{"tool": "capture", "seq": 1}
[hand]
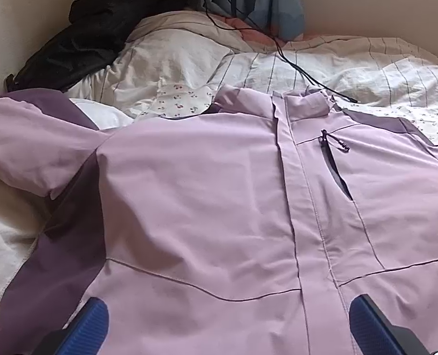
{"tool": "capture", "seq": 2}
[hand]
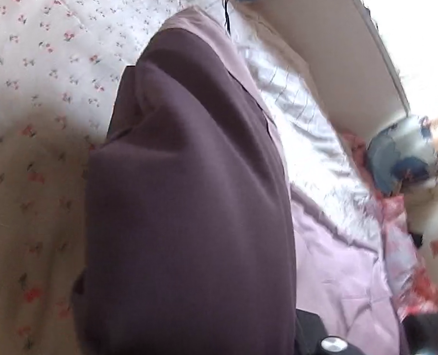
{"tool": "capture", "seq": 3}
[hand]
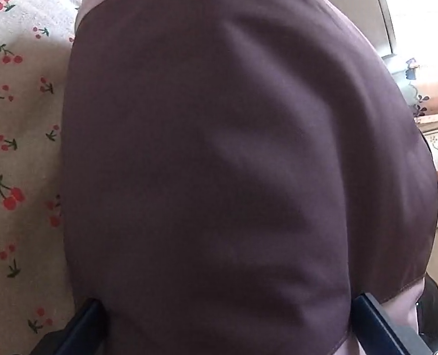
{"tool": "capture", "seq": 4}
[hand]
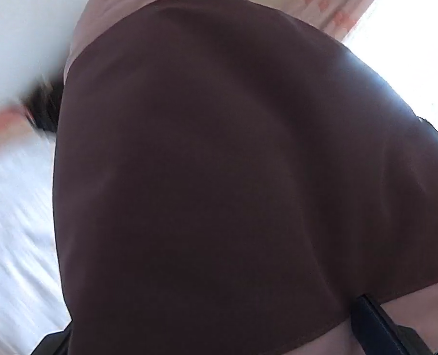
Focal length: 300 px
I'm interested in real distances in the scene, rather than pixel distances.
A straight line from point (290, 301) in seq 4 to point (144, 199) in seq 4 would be 5.1 cm long.
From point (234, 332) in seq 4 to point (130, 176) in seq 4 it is 5.1 cm.
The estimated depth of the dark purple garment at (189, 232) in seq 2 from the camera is 6.9 cm.
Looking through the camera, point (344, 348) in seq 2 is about 7.0 cm away.
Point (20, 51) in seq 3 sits 19.5 cm from the camera.
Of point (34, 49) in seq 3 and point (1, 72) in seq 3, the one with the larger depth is point (34, 49) in seq 3.
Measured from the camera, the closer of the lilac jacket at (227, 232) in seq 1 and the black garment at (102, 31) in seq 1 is the lilac jacket.
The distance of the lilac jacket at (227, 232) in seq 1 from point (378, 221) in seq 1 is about 14.5 cm.
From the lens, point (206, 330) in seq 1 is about 19.3 cm away.
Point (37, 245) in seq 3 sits 17.2 cm from the camera.
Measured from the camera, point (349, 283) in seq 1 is 19.0 cm away.
